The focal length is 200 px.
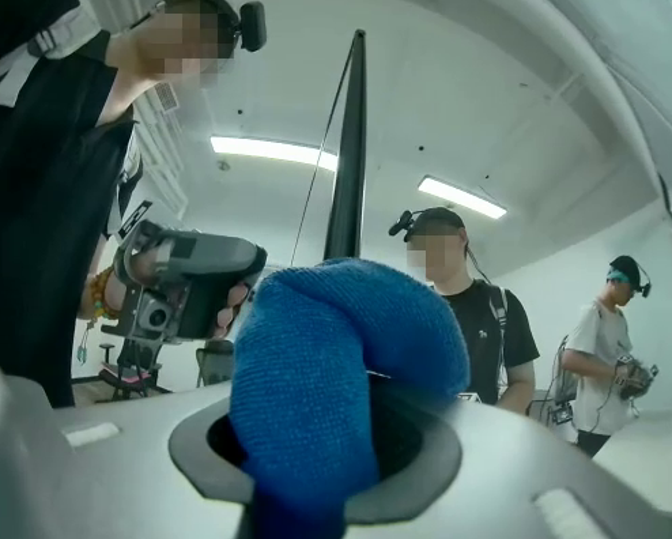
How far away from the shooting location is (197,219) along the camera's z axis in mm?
2385

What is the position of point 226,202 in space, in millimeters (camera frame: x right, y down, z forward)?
(-1525, -950, 2576)

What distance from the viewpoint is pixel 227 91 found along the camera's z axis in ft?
4.629

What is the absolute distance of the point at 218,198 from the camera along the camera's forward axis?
2548 mm

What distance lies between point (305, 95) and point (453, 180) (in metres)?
1.849

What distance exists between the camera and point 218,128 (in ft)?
5.827

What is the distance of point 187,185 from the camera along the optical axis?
2.186m

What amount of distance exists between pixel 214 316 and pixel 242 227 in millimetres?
2779

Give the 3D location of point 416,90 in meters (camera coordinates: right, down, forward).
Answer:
(0.696, -1.500, 1.346)

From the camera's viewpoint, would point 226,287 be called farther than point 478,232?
No

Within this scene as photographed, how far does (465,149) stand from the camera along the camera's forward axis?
175.6 centimetres

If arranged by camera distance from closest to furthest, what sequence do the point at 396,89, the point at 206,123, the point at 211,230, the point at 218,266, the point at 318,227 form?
the point at 218,266 < the point at 396,89 < the point at 206,123 < the point at 211,230 < the point at 318,227

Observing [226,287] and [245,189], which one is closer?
[226,287]

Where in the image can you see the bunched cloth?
(333, 358)

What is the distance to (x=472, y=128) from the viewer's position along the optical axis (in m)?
1.535

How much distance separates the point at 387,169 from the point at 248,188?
5.814ft

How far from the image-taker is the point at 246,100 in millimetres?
1513

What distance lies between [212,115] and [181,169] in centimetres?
74.8
